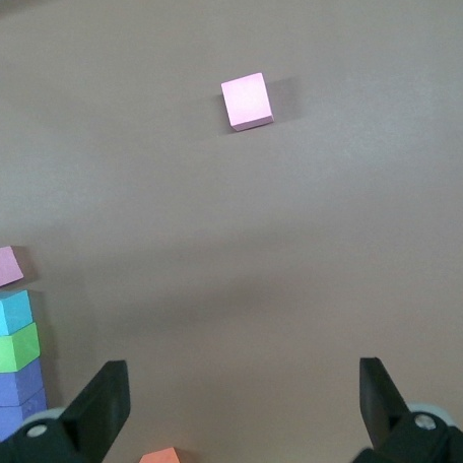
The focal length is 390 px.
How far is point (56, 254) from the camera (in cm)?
66.4
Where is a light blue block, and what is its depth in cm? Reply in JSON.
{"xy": [1, 313], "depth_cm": 62.0}
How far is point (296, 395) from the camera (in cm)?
66.0
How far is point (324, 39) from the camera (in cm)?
59.0
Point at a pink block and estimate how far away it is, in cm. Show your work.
Pixel: (245, 92)
Edges: (241, 78), (253, 126)
Apparent size = sqrt((253 - 241)^2 + (126 - 78)^2) = 49 px
Actual size ≈ 6.9 cm
Distance from the camera = focal length * actual size / apparent size = 390 * 6.9 / 49 = 54.9 cm
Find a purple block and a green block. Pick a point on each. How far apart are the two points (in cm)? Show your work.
Purple block: pixel (3, 389), depth ≈ 63.9 cm
Green block: pixel (3, 353), depth ≈ 62.9 cm
Offset in the image plane ≈ 6.2 cm
Depth offset = 63.9 - 62.9 = 1.0 cm
Straight-line distance = sqrt(offset in the image plane^2 + depth offset^2) = sqrt(6.2^2 + 1.0^2) = 6.3 cm
